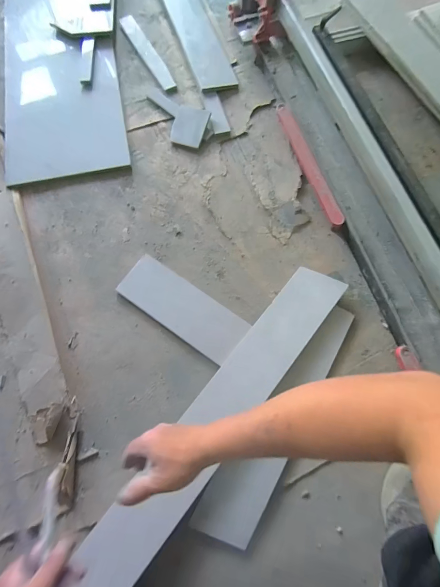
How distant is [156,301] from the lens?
624 mm

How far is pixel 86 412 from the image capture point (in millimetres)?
568

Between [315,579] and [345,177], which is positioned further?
[345,177]

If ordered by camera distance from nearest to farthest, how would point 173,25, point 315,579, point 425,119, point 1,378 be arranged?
point 315,579 < point 1,378 < point 425,119 < point 173,25

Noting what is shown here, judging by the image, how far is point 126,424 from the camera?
0.561 metres

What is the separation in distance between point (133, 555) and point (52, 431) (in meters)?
0.245

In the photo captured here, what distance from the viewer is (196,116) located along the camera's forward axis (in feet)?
2.408

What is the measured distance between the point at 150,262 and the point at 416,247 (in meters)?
0.499

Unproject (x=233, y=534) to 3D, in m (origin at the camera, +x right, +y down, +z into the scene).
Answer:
(0.022, 0.398, 0.500)

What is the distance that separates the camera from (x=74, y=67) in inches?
31.07

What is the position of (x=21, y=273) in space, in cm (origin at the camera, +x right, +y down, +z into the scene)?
(-41.3, -4.1, 62.7)

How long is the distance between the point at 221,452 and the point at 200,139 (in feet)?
2.208

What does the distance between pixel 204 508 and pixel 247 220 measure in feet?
1.841

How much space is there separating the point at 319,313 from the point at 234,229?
10.03 inches

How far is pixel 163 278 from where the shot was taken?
63.8cm

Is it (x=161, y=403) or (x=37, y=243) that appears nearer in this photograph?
(x=161, y=403)

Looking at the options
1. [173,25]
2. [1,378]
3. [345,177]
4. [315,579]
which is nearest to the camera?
[315,579]

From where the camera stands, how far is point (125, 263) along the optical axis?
650 mm

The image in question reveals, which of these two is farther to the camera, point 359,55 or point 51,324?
point 359,55

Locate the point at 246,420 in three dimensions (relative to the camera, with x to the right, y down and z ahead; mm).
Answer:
(29, 141, 335)

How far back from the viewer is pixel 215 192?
69.8cm

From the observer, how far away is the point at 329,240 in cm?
65.5

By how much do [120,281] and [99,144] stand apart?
1.201 ft
